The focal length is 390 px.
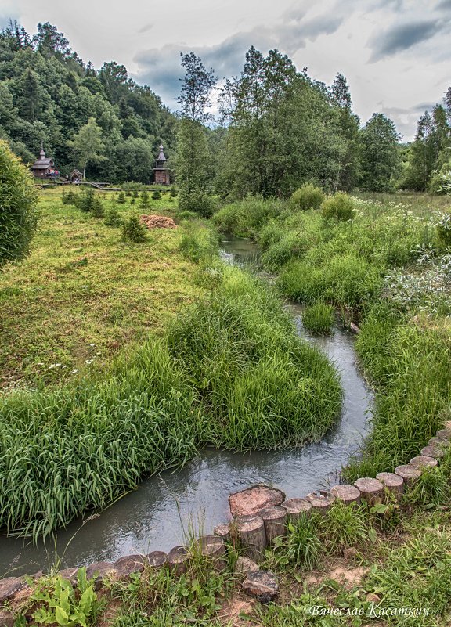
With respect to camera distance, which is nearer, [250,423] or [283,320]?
[250,423]

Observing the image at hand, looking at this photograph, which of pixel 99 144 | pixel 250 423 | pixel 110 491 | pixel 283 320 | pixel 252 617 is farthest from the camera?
pixel 99 144

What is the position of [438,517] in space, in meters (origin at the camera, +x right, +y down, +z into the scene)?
(1.64, 1.57, 2.97)

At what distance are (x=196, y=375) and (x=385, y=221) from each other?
9125mm

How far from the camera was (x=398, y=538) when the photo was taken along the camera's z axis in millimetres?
2920

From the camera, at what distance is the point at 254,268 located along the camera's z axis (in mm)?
11867

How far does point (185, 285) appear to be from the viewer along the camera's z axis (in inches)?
372

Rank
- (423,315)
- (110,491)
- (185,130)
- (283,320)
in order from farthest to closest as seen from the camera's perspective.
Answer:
(185,130) → (283,320) → (423,315) → (110,491)

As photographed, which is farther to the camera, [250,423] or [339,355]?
[339,355]

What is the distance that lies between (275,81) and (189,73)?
6196 mm

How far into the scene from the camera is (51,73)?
6712cm

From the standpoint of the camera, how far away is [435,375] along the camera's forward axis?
15.4ft

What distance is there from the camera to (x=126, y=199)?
95.7 ft

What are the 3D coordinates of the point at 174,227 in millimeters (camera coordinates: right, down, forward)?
(-2363, -4030, 18094)

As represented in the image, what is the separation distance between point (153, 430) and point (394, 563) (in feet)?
8.65

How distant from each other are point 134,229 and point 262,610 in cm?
1325

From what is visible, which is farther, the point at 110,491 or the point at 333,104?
the point at 333,104

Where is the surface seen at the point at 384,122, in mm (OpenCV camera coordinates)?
(15669, -18787, 38031)

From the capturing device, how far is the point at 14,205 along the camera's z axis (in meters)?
7.06

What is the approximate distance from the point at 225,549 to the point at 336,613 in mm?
822

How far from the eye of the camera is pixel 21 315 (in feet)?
23.8

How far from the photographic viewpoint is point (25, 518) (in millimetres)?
3584

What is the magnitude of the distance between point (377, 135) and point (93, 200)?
3067cm
